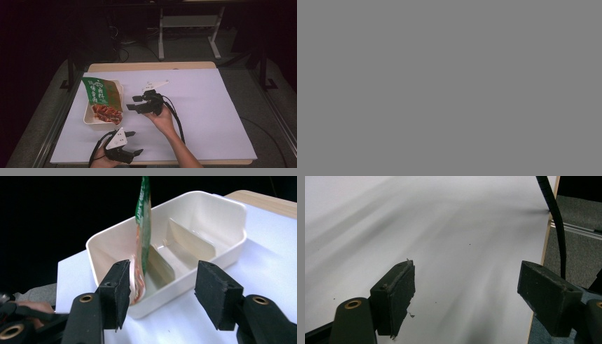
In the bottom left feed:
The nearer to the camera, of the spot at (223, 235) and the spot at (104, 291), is the spot at (104, 291).
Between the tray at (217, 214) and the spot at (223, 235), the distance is 0.041 meters.
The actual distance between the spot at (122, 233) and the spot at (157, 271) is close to 0.096 meters.
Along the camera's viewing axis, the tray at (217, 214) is 0.275 meters out.
